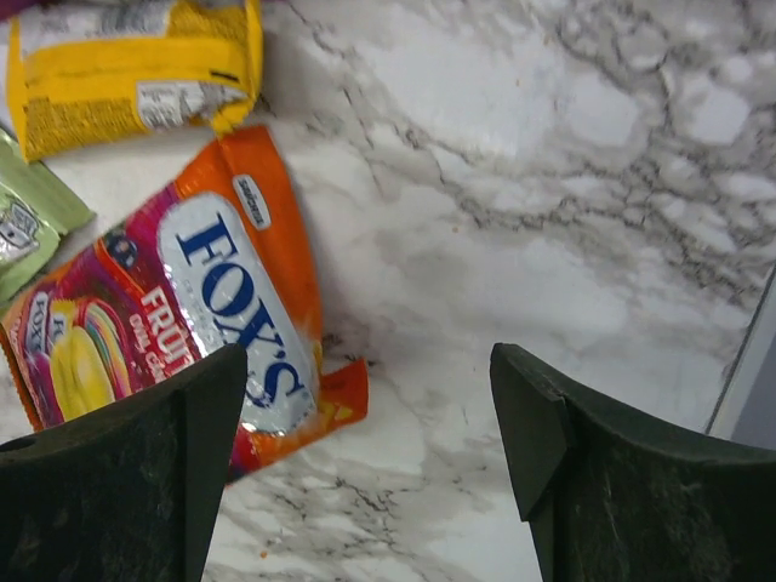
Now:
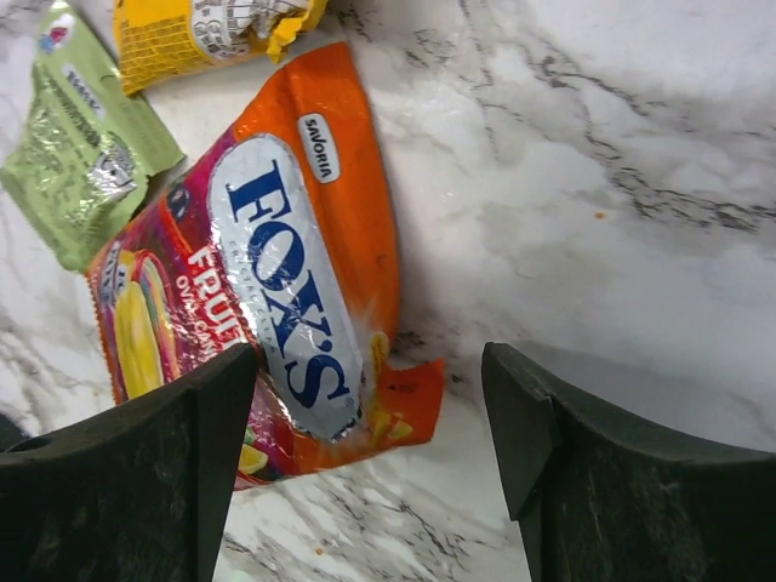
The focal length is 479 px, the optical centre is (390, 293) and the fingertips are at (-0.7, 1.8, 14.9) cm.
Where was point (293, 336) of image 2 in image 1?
[249, 351]
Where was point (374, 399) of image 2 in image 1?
[319, 392]
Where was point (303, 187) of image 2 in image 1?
[245, 233]
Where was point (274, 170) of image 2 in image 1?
[219, 221]
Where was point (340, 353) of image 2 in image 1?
[292, 358]
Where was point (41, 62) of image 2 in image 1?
out of view
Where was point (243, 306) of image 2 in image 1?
[194, 335]
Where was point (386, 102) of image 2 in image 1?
[295, 161]
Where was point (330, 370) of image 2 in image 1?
[285, 373]
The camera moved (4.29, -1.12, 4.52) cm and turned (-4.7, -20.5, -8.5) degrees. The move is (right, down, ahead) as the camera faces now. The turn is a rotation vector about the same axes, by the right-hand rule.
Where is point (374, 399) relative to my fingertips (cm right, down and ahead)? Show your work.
Same point in image 1: (319, 392)
Lens distortion: small
Corrected for the turn = (319, 392) rotated by (4.7, 20.5, 8.5) degrees = (481, 353)
Shift in x = 481 - 374 = 107 px
Pixels from centre = 481 - 390 = 91 px
Depth = (focal length * move right - pixels from centre * move ahead) / shift = (479 * 4.29 - 91 * 4.52) / 107 = (2054.91 - 411.32) / 107 = 1643.59 / 107 = 15.4 cm
Right of the camera = (x - centre x) * depth / focal length = (374 - 390) * 15.4 / 479 = -0.5 cm
Down from the camera = (y - centre y) * depth / focal length = (399 - 293) * 15.4 / 479 = 3.4 cm
From the fingertips = (right, down, depth) - fingertips = (-0.5, 3.4, 15.4) - (-0.7, 1.8, 14.9) = (0.2, 1.6, 0.5) cm
Between the fingers? maybe
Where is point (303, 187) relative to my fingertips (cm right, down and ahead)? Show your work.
Same point in image 1: (245, 233)
Lens distortion: small
Corrected for the turn = (245, 233) rotated by (4.7, 20.5, 8.5) degrees = (432, 188)
Shift in x = 432 - 303 = 129 px
Pixels from centre = 432 - 390 = 42 px
Depth = (focal length * move right - pixels from centre * move ahead) / shift = (479 * 4.29 - 42 * 4.52) / 129 = (2054.91 - 189.84) / 129 = 1865.07 / 129 = 14.5 cm
Right of the camera = (x - centre x) * depth / focal length = (303 - 390) * 14.5 / 479 = -2.6 cm
Down from the camera = (y - centre y) * depth / focal length = (187 - 293) * 14.5 / 479 = -3.2 cm
From the fingertips = (right, down, depth) - fingertips = (-2.6, -3.2, 14.5) - (-0.7, 1.8, 14.9) = (-1.9, -5.0, -0.4) cm
Between the fingers? no
